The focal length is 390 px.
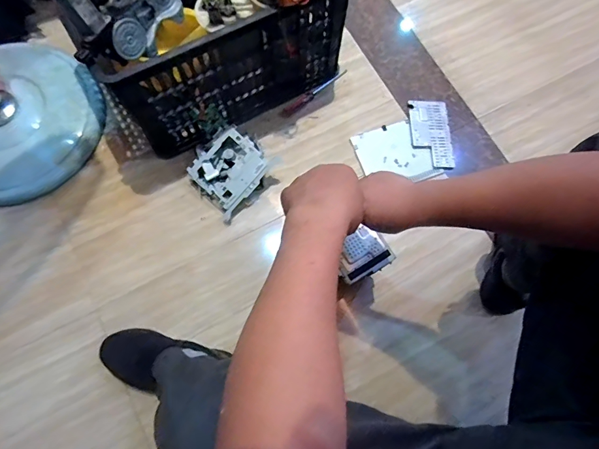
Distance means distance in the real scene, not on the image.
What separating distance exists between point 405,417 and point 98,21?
2.823 feet

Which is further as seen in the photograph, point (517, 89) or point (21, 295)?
point (517, 89)

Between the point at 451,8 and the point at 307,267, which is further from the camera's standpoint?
the point at 451,8

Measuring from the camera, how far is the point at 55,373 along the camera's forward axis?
79.0 cm

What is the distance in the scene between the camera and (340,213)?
35.0cm

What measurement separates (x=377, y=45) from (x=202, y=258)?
694mm

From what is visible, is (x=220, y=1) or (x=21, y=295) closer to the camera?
(x=220, y=1)

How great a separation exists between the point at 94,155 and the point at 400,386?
83.0cm

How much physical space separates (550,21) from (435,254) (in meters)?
0.91

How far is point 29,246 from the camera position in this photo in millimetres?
862

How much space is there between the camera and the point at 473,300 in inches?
31.92

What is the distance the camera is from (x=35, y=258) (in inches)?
33.59

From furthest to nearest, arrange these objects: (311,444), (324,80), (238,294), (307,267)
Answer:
1. (324,80)
2. (238,294)
3. (307,267)
4. (311,444)

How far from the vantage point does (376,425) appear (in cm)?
39.8

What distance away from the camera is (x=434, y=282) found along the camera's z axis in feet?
2.70

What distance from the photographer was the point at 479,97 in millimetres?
1003

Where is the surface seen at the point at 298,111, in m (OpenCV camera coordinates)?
(0.000, -0.273, 0.952)

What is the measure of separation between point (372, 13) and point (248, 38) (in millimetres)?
477

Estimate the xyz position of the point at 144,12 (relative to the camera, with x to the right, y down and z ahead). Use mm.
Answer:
(-269, -370, 699)

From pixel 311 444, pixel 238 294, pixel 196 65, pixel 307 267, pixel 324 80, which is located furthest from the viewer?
pixel 324 80

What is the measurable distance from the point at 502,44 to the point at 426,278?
757 mm

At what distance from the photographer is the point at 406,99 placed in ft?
3.19

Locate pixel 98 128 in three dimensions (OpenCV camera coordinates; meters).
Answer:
(-0.457, -0.220, 0.919)
